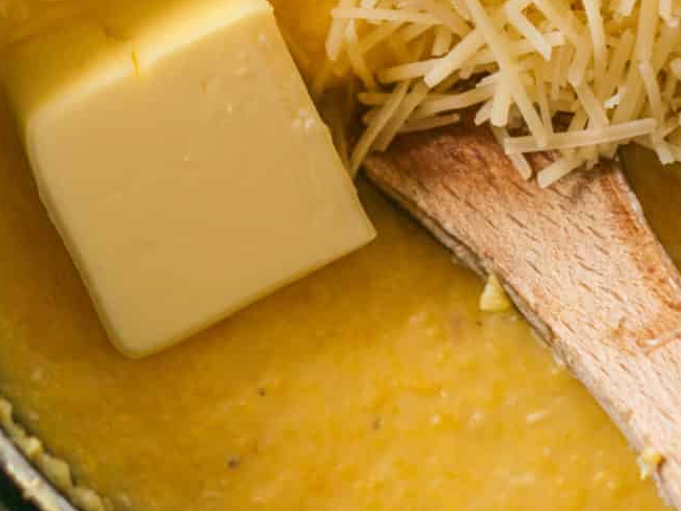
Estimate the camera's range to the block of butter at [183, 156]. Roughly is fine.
11 inches
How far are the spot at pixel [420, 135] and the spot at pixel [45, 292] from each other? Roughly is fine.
2 inches
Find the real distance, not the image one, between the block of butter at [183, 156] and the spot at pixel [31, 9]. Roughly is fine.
1 inch
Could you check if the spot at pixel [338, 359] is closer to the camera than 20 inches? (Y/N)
Y
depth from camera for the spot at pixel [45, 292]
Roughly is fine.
11 inches
